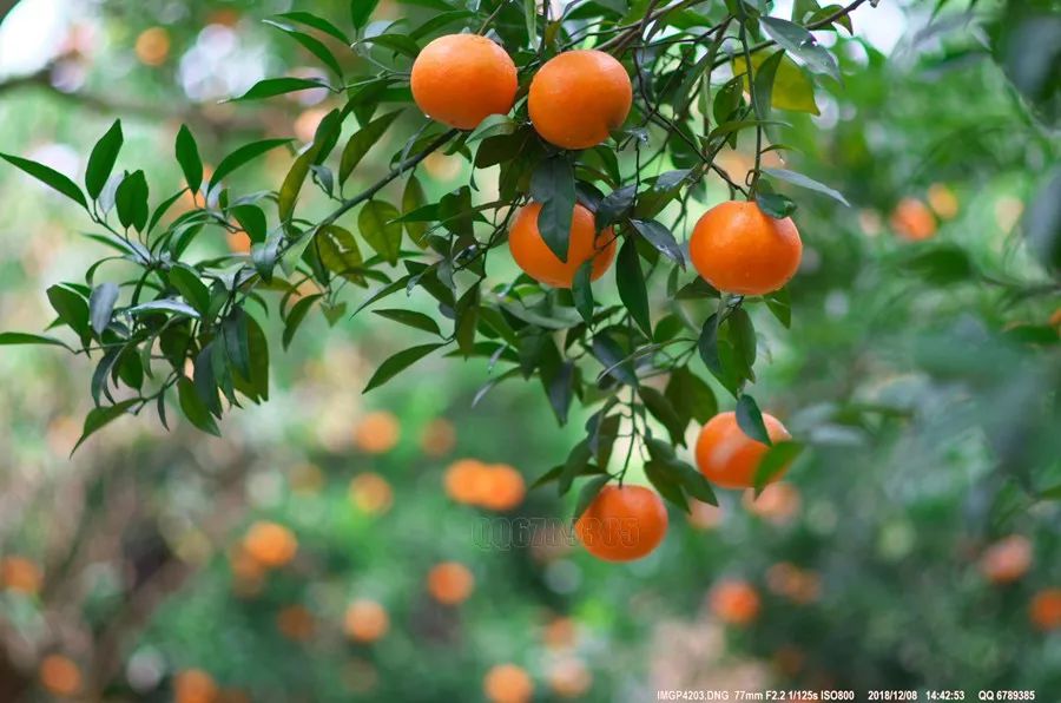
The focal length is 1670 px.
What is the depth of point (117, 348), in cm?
122.4
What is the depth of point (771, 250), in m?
1.053
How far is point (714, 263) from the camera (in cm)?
106.0
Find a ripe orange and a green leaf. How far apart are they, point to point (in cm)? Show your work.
Ripe orange: pixel (745, 249), depth ≈ 105.2 cm
Green leaf: pixel (554, 202), depth ≈ 104.1 cm
Gap in the image plane ≈ 12.4 cm
Depth gap = 105.2 - 104.1 = 1.1 cm
Total distance = √(gap in the image plane² + depth gap²) = √(12.4² + 1.1²) = 12.4 cm
